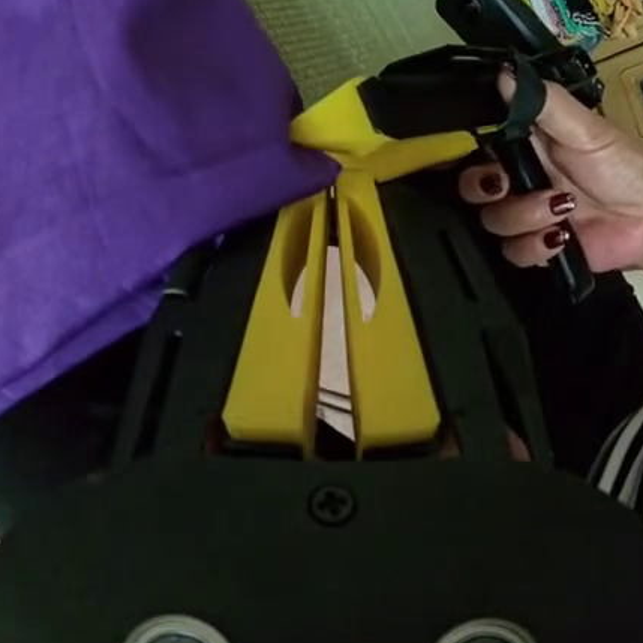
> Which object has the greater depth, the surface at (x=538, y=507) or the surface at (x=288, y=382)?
the surface at (x=288, y=382)
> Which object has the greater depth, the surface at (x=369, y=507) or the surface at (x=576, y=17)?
the surface at (x=576, y=17)
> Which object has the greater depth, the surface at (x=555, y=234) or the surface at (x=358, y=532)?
the surface at (x=555, y=234)
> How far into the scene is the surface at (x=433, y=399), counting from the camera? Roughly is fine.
3 in
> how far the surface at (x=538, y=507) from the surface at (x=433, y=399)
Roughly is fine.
1 in
